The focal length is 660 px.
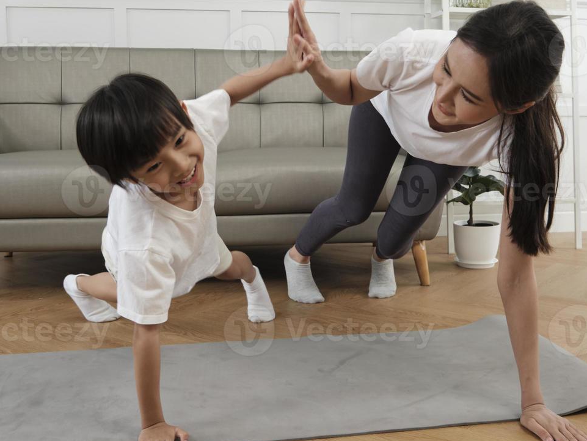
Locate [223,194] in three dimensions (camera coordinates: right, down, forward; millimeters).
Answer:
(-215, -80, 2022)

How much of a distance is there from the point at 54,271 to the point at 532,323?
1.80m

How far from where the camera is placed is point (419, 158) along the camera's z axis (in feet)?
5.15

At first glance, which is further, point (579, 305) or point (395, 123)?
point (579, 305)

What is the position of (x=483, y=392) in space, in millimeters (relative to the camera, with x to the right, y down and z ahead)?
(380, 343, 1333)

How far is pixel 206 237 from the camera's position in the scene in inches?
55.7

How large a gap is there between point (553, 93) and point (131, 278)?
796mm

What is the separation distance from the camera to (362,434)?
1.17 metres

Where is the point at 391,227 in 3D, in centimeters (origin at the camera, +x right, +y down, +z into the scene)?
(27, 2, 181)

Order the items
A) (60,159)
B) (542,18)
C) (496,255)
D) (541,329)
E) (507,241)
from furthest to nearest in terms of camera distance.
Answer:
(496,255), (60,159), (541,329), (507,241), (542,18)

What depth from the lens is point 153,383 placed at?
43.4 inches

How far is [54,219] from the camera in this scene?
2.01 meters

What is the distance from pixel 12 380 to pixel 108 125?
0.70 meters

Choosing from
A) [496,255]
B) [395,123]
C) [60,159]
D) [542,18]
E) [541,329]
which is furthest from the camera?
[496,255]

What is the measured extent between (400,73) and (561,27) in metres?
2.10

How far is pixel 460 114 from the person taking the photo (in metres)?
1.04

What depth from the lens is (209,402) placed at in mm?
1293

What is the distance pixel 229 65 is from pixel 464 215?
1.35m

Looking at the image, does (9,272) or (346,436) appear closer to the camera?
(346,436)

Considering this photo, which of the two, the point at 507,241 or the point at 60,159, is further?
the point at 60,159

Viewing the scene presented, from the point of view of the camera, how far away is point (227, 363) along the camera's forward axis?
1.49 m

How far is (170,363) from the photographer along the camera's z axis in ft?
4.87

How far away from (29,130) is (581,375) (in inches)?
79.9
